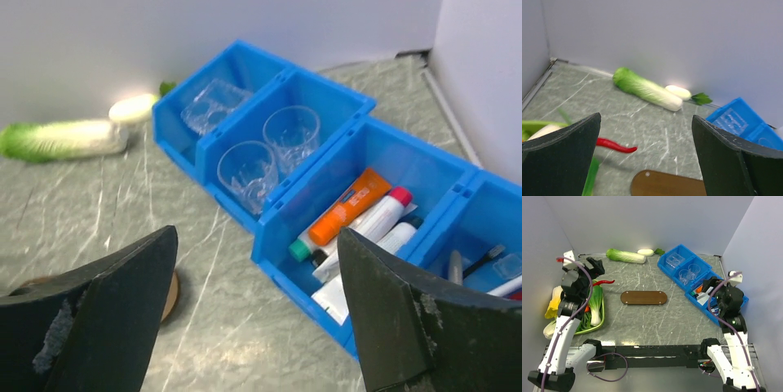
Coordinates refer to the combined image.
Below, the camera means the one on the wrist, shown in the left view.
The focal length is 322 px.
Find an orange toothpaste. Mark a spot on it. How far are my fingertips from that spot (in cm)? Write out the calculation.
Where the fingertips would meet: pixel (255, 234), depth ≈ 14.9 cm
Orange toothpaste: pixel (355, 205), depth ≈ 43.6 cm
Forward = object depth - fingertip depth = 43.6 - 14.9 = 28.7 cm
Right of the fingertips ≈ 12.5 cm
Down from the fingertips ≈ -0.4 cm
Straight-line distance = sqrt(forward^2 + right^2 + down^2) = sqrt(28.7^2 + 12.5^2 + (-0.4)^2) = 31.3 cm
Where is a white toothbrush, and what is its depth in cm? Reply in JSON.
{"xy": [507, 286], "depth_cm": 36.3}
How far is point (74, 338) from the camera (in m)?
0.07
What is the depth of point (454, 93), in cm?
56.1
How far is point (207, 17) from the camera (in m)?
0.57
